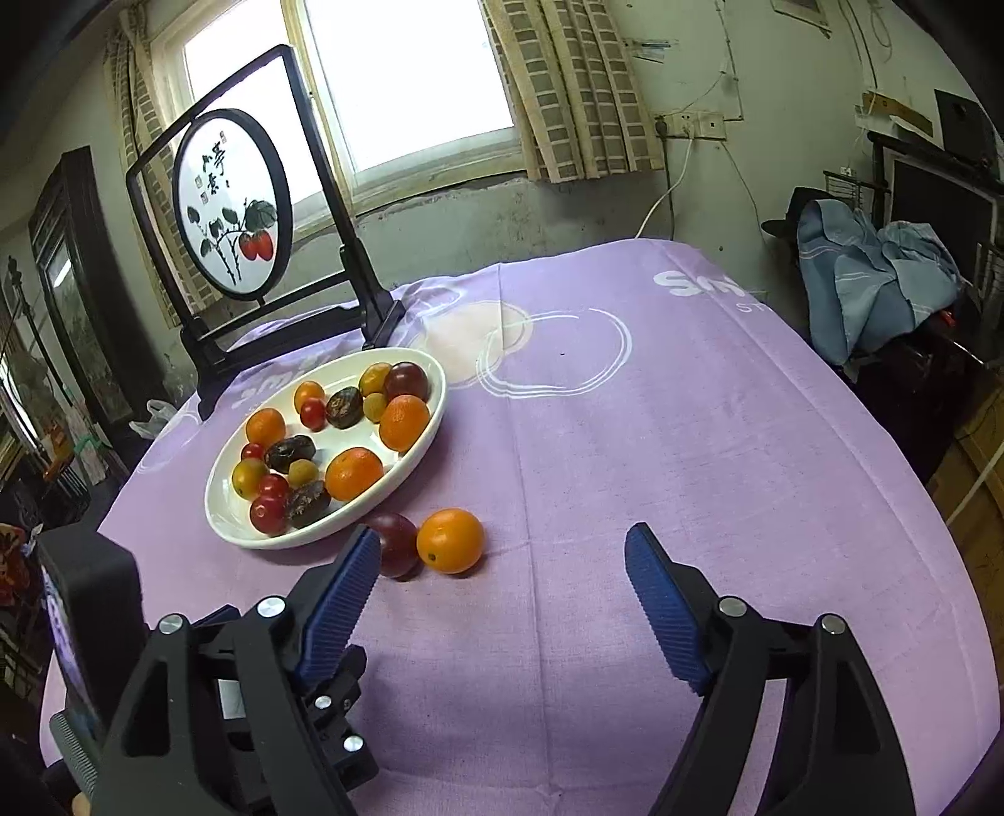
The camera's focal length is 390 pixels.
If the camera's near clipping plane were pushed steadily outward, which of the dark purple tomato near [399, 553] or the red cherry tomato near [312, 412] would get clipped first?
the dark purple tomato
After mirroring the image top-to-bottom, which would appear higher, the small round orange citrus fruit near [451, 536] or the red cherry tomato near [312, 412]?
the small round orange citrus fruit
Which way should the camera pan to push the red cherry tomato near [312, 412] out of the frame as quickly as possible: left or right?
right
